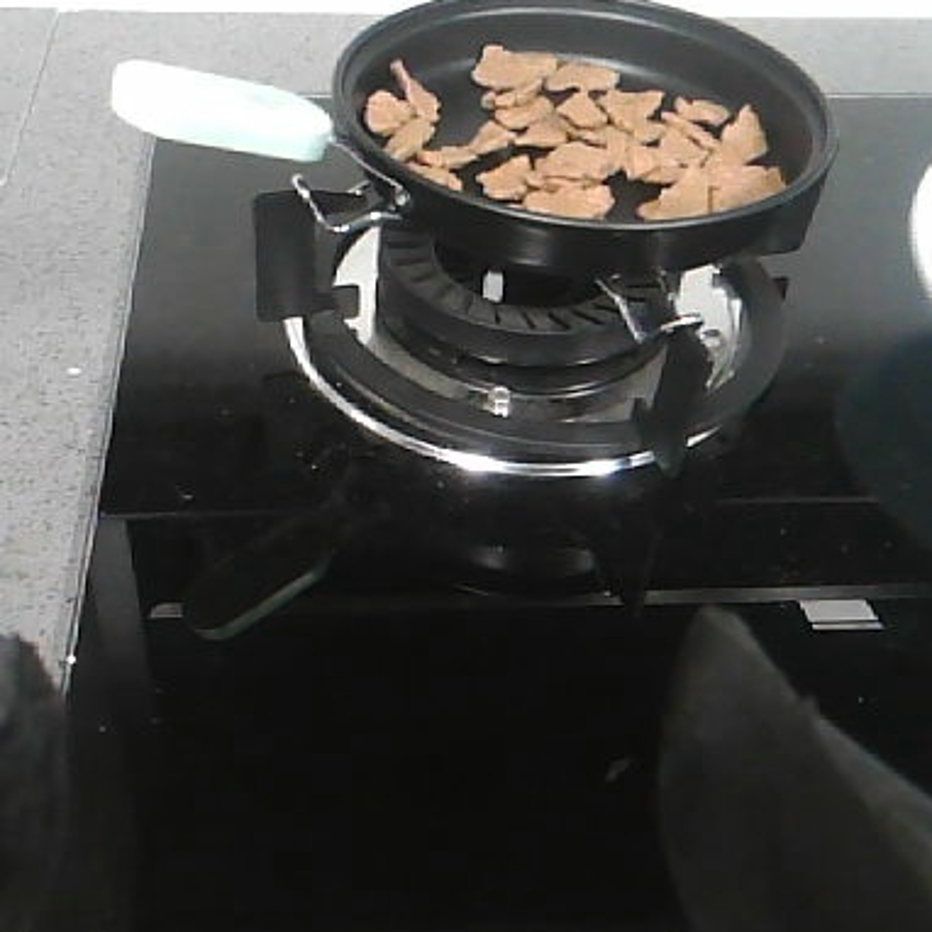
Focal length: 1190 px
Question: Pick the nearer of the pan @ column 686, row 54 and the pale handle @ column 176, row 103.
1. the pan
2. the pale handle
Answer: 2. the pale handle

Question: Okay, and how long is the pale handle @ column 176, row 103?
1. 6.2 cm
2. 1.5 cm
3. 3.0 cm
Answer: 1. 6.2 cm

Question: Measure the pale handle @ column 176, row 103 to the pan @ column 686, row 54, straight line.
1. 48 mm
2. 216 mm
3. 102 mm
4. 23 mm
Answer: 2. 216 mm

